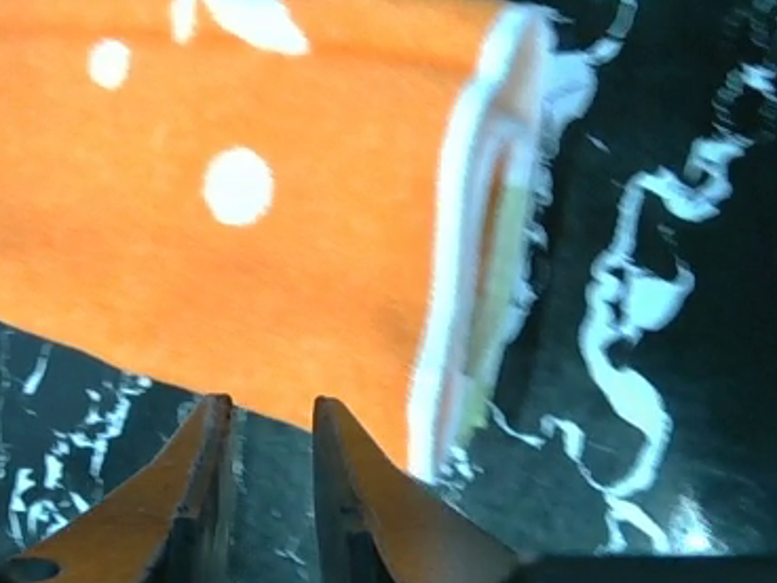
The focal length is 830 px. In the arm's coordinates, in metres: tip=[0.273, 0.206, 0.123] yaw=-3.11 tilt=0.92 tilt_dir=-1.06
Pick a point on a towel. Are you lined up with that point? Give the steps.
Towel: at (188, 237)
Going straight down, the gripper lands at: (435, 357)
Gap right in the picture ≈ -0.087 m
Gap up in the picture ≈ 0.033 m
Picture right, in the arm's axes = (cos(yaw), sin(yaw)) = (cos(-3.11), sin(-3.11)) = (-1.000, -0.032)
Picture up, in the arm's axes = (-sin(yaw), cos(yaw)) = (0.032, -1.000)
Move = gap right × picture right + gap up × picture up = -0.087 × (-1.000, -0.032) + 0.033 × (0.032, -1.000) = (0.088, -0.030) m
New position = tip + move = (0.273, 0.206) + (0.088, -0.030) = (0.361, 0.176) m
Length of the move = √(0.088² + (-0.030)²) = 0.093 m
Lined up (within 0.02 m)? 0.093 ≥ 0.02, so no
